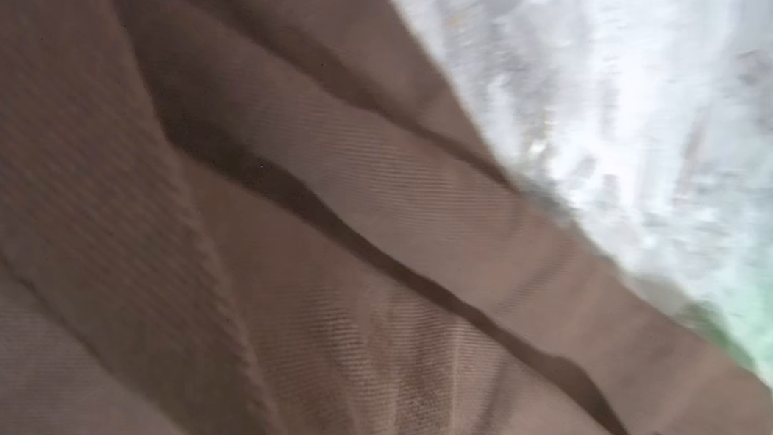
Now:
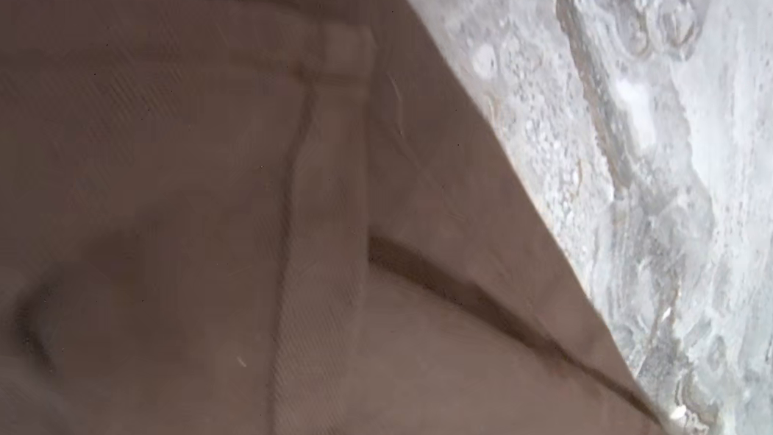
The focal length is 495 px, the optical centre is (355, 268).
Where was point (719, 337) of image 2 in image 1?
[610, 176]
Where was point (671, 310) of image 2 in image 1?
[543, 145]
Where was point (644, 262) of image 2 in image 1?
[498, 81]
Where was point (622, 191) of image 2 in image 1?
out of view
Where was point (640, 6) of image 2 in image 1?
out of view
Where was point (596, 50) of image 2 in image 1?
out of view
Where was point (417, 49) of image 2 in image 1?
out of view
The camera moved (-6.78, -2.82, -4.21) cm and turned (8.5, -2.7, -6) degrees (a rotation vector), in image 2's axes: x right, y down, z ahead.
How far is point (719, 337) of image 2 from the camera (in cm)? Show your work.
In image 1: (610, 176)
Lens distortion: small
Without the rotation = (610, 176) rotated by (-8.5, 2.7, 6) degrees = (641, 278)
Shift in x = 641 − 719 = -78 px
Pixels from centre = 641 − 355 = 286 px
Depth = (focal length × move right − pixels from centre × move ahead) / shift = (495 × (-6.78) − 286 × (-4.21)) / (-78) = (-3356.1 − (-1204.06)) / (-78) = -2152.04 / (-78) = 27.6 cm
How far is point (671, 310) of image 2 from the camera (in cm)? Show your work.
In image 1: (543, 145)
Lens distortion: small
Without the rotation = (543, 145) rotated by (-8.5, 2.7, 6) degrees = (574, 240)
Shift in x = 574 − 671 = -97 px
Pixels from centre = 574 − 355 = 219 px
Depth = (focal length × move right − pixels from centre × move ahead) / shift = (495 × (-6.78) − 219 × (-4.21)) / (-97) = (-3356.1 − (-921.99)) / (-97) = -2434.11 / (-97) = 25.1 cm
